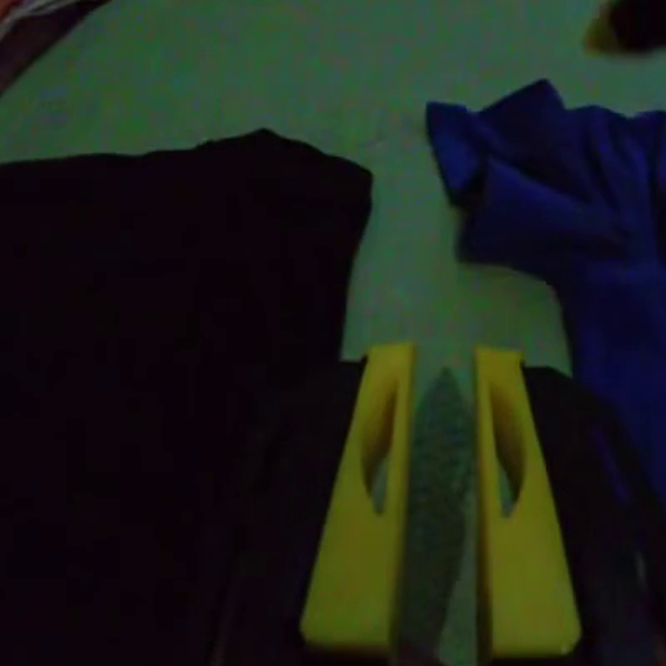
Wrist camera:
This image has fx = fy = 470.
Less than 100 centimetres from the camera: is that where the pale green bedsheet near (375,0) is?
Answer:
Yes
Pick the farther one: the point at (147,297) or the point at (135,608).
Answer:
point at (147,297)
distance camera the folded black garment near (90,400)
(Unit: cm)
Answer:
31.7
What depth does the camera see the point at (137,388) at in cm?
Answer:
32.1
